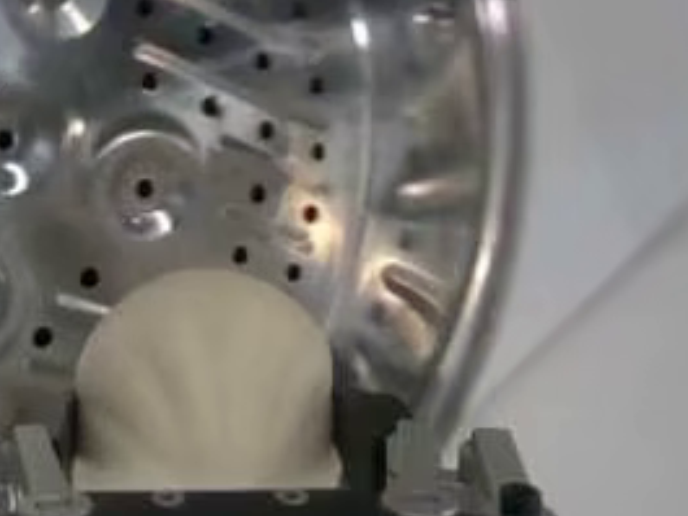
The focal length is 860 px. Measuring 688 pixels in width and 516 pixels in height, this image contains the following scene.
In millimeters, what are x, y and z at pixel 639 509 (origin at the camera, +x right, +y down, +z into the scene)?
(143, 125, 473)

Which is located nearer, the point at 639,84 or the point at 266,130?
the point at 266,130

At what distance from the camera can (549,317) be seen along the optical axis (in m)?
0.589

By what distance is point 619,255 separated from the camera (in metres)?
0.622

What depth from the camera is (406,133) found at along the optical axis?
31.3 centimetres

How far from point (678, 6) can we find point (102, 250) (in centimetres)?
51.4

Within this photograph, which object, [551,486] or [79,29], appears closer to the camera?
[79,29]

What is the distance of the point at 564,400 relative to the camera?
1.829ft

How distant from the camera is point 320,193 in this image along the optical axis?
32.7cm

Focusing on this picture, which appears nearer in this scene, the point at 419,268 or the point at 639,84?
the point at 419,268

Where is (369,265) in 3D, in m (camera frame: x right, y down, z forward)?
(0.008, 0.003, 0.323)

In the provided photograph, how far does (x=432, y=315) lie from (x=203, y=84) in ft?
0.362

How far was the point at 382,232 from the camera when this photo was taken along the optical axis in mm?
324

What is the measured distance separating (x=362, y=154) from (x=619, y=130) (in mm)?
338

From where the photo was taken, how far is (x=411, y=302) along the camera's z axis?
0.300 metres

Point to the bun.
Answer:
(203, 390)

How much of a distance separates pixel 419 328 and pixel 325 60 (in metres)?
0.106

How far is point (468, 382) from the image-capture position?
0.268 meters
